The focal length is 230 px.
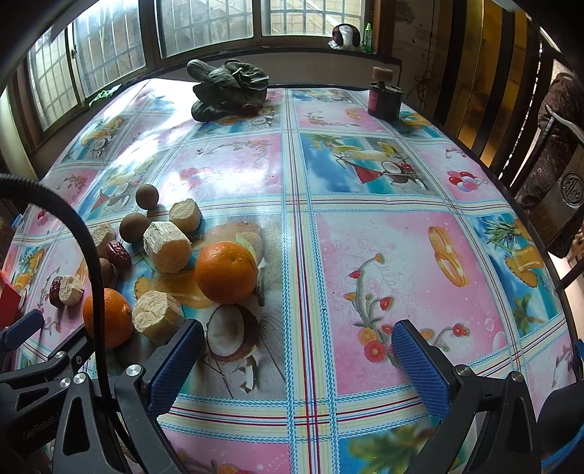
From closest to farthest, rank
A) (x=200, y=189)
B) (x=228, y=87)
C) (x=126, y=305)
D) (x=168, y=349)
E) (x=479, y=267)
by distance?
(x=168, y=349), (x=126, y=305), (x=479, y=267), (x=200, y=189), (x=228, y=87)

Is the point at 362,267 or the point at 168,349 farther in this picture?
the point at 362,267

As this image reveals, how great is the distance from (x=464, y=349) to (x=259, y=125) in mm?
333

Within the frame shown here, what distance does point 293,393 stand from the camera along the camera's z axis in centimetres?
9.4

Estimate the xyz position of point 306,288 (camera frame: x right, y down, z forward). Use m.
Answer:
(0.007, 0.017, 0.128)

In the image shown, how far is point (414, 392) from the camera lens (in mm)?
90

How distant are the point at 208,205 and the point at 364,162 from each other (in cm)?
15.7

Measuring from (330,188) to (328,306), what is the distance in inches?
4.13

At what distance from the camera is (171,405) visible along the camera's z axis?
6.4 centimetres

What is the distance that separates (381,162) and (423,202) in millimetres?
68

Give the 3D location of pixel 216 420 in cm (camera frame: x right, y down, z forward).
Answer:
(-3.8, 7.9, 8.5)

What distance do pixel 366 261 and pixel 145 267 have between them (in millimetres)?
154

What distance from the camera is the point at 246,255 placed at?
11.7 centimetres

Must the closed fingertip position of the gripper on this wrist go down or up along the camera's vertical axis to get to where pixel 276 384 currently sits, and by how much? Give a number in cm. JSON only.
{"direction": "down", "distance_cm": 2.4}

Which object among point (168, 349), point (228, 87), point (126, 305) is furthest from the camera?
point (228, 87)

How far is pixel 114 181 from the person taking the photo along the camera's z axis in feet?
0.692

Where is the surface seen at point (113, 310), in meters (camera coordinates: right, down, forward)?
(-0.097, 0.028, 0.090)

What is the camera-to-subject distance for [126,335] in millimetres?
96

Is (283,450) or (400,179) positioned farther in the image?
(400,179)

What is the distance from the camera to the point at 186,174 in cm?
20.0

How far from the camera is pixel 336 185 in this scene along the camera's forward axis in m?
0.183

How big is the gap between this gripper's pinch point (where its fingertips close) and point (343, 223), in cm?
7.7

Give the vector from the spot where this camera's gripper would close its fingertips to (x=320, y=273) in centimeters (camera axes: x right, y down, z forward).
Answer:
(1.5, -2.8, 0.5)

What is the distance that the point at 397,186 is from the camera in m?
0.186

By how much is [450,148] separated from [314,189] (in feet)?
0.787

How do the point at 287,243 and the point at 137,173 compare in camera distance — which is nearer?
the point at 287,243

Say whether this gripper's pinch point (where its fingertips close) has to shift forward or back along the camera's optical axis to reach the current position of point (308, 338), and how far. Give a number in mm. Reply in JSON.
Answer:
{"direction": "back", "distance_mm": 18}
